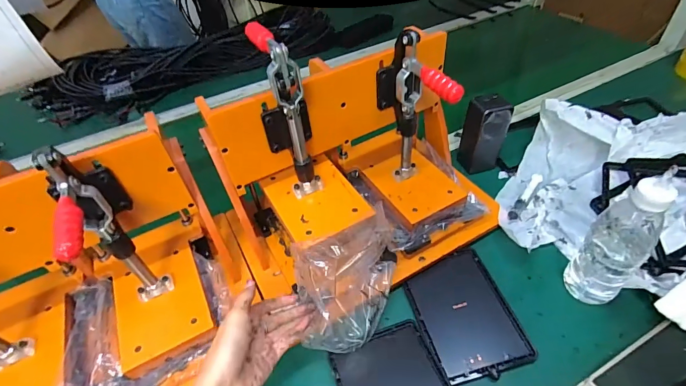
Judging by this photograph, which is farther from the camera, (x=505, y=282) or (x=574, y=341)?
(x=505, y=282)

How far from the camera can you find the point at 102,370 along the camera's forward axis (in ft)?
1.35

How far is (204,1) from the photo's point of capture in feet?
5.37

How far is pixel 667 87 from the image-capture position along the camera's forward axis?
2.648 ft

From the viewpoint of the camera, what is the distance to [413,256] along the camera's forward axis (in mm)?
515

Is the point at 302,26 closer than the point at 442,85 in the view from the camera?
No

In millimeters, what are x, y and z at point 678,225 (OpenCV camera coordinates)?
(452, 43, 493)

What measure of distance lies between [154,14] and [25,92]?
0.57 m

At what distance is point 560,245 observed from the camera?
53.2 centimetres

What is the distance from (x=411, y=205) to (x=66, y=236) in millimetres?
399

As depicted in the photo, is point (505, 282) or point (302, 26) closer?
point (505, 282)

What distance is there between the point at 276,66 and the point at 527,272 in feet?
1.40

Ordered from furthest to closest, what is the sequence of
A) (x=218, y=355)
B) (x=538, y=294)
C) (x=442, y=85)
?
(x=538, y=294) → (x=442, y=85) → (x=218, y=355)

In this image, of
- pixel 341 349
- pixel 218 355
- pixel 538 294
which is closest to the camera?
pixel 218 355

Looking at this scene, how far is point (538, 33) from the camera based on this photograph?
1247 mm

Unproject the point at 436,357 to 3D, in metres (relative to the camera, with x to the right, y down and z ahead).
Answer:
(0.111, 0.197, 0.436)

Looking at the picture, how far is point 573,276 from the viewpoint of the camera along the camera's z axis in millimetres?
464

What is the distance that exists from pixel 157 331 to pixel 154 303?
37 mm

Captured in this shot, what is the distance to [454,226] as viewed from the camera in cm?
53.3

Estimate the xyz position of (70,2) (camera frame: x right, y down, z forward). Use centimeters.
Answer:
(-142.3, -99.6, 191.0)

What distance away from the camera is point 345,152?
2.026ft

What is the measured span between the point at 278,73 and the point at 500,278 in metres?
0.39

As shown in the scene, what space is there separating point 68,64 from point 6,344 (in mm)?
802
